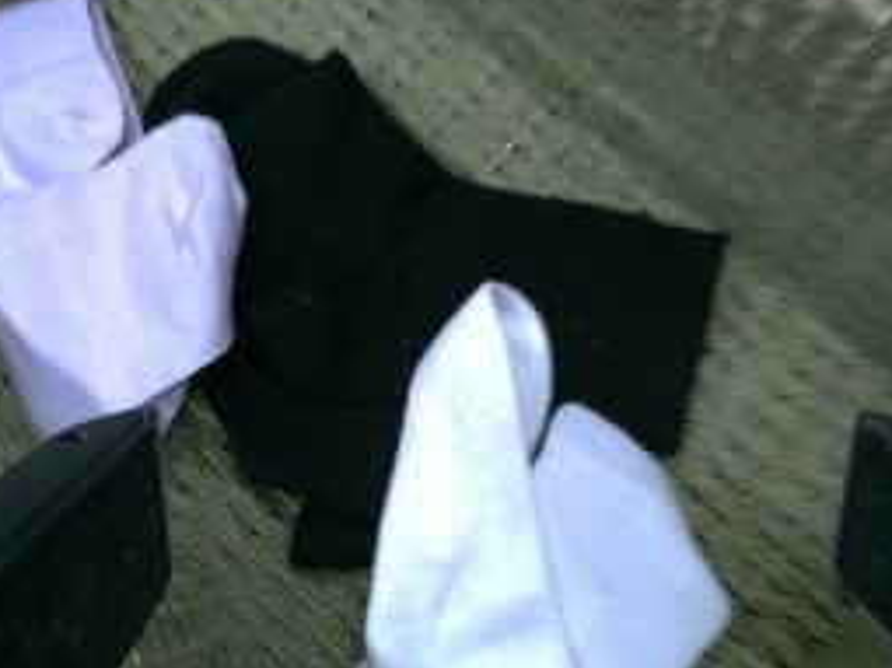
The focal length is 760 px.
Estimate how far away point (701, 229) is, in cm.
25.5
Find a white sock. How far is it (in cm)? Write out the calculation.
Location: (547, 613)
Edges: (392, 483), (697, 660)
Size in the image = sqrt((697 - 392)^2 + (660 - 483)^2) = 353 px
Actual size: about 10.3 cm
Distance from the camera = focal length * actual size / size in the image = 760 * 10.3 / 353 = 22.2 cm
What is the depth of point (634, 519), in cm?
21.8
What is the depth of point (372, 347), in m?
0.247
